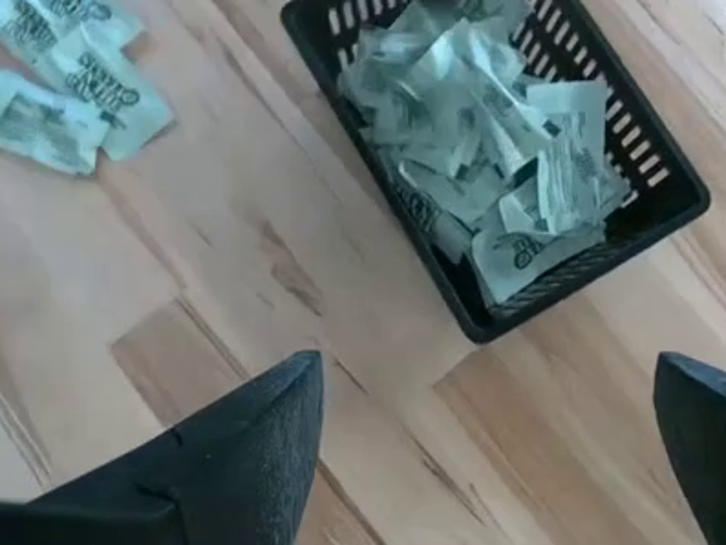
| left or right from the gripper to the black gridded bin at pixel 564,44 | right |
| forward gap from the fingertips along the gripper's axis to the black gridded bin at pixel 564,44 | 18.2 cm |
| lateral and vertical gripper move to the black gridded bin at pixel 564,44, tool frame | right: 4.2 cm, up: 5.7 cm |
